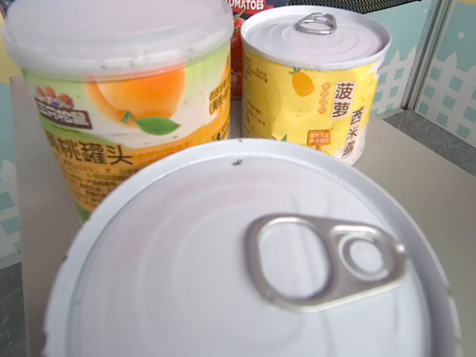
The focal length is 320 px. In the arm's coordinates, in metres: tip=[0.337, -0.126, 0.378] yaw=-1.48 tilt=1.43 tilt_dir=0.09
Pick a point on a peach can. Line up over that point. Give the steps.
Peach can: pixel (119, 47)
Spot straight below the gripper: (242, 323)
Error right in the image: about -0.033 m
Error up in the image: about 0.038 m
Image right, in the arm's axes = (cos(yaw), sin(yaw)) = (cos(-1.48), sin(-1.48)) = (0.091, -0.996)
Image up, in the arm's axes = (-sin(yaw), cos(yaw)) = (0.996, 0.091)
Move = error right * image right + error up * image up = -0.033 * (0.091, -0.996) + 0.038 * (0.996, 0.091) = (0.035, 0.036) m
Target = tip + move = (0.337, -0.126) + (0.035, 0.036) = (0.372, -0.090) m
Distance to move = sqrt(0.035^2 + 0.036^2) = 0.050 m
Lined up before the move (within 0.02 m)? 0.050 >= 0.02, so no
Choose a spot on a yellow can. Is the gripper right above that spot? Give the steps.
Yellow can: pixel (314, 49)
Spot straight below the gripper: (242, 323)
Error right in the image: about 0.035 m
Error up in the image: about 0.100 m
Image right, in the arm's axes = (cos(yaw), sin(yaw)) = (cos(-1.48), sin(-1.48)) = (0.091, -0.996)
Image up, in the arm's axes = (-sin(yaw), cos(yaw)) = (0.996, 0.091)
Move = error right * image right + error up * image up = 0.035 * (0.091, -0.996) + 0.100 * (0.996, 0.091) = (0.103, -0.026) m
Target = tip + move = (0.337, -0.126) + (0.103, -0.026) = (0.440, -0.152) m
Distance to move = sqrt(0.103^2 + (-0.026)^2) = 0.106 m
Lined up (within 0.02 m)? 0.106 >= 0.02, so no
